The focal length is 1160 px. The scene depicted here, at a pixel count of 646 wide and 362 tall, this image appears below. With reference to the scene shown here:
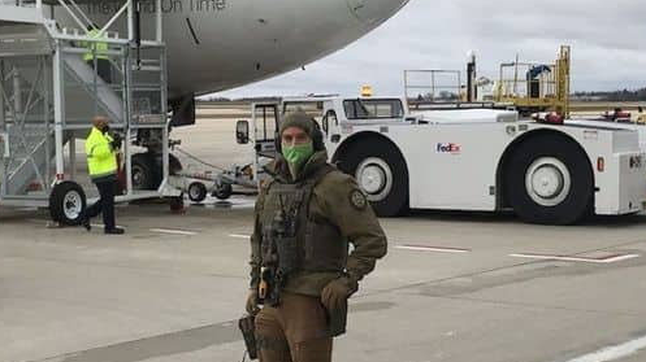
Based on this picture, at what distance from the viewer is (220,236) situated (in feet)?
46.6

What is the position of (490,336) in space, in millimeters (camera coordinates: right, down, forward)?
(1172, 1091, 8112)

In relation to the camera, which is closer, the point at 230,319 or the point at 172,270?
the point at 230,319

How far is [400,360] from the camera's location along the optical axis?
24.4 feet

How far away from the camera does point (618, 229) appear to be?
50.5ft

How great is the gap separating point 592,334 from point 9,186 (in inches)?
411

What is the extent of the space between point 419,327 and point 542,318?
39.5 inches

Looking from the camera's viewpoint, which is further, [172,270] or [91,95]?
[91,95]

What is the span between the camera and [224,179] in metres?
18.5

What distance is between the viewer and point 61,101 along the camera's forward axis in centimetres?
1529

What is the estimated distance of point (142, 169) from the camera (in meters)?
17.2

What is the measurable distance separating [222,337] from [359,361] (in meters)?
1.18

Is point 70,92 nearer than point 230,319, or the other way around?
point 230,319

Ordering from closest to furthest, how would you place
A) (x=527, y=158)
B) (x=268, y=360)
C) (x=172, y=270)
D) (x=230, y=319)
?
(x=268, y=360)
(x=230, y=319)
(x=172, y=270)
(x=527, y=158)

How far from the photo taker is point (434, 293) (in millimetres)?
10017

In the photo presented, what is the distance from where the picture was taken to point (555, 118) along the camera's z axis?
15884mm

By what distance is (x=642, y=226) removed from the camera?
51.9 feet

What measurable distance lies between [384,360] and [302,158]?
2.99 meters

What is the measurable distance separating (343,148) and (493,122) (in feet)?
7.86

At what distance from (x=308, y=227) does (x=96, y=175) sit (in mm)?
10107

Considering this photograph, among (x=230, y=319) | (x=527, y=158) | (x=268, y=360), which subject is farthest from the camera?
(x=527, y=158)

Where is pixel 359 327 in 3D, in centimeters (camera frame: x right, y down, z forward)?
(27, 108, 850)

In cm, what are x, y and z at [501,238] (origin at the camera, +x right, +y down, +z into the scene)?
(218, 70, 1424)
